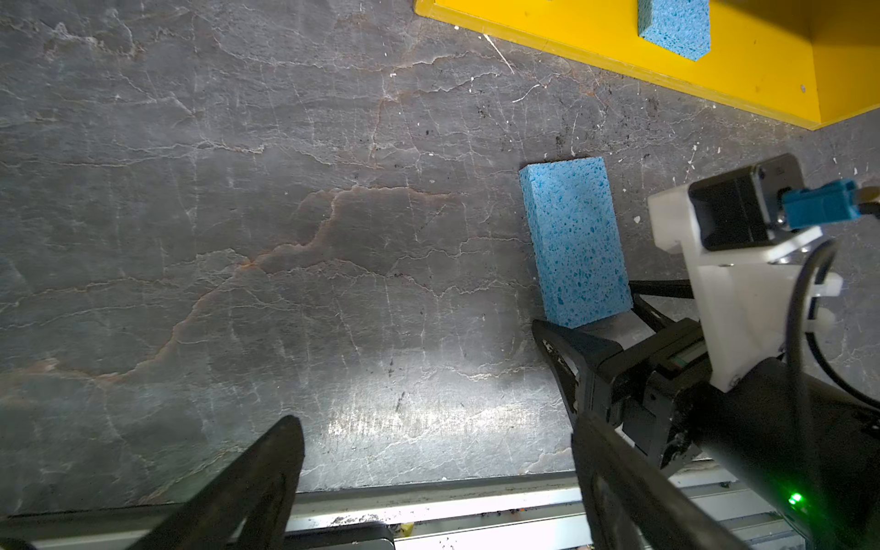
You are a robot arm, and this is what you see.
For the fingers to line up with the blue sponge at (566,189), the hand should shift 9.8 cm right.
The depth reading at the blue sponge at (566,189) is 23.7 cm.
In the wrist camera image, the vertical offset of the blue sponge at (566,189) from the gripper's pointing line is 2.8 cm up.
